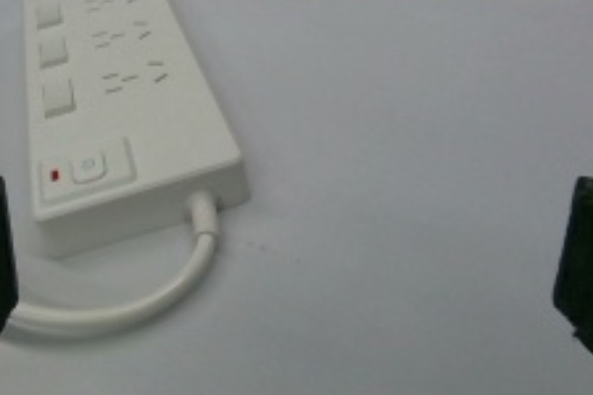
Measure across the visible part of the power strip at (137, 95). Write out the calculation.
Physical size ≈ 8.3 cm
Edge pixels: (30, 127), (205, 76)
Size in pixels = √((205 − 30)² + (127 − 76)²) = 182 px
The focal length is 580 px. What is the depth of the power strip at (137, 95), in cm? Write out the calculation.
Depth = focal length × physical size / size in pixels = 580 × 8.3 / 182 = 26.5 cm
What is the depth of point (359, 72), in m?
0.302
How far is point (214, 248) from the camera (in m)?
0.219
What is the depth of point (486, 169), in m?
0.241
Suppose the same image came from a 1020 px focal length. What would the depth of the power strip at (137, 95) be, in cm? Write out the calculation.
Depth = focal length × physical size / size in pixels = 1020 × 8.3 / 182 = 46.5 cm
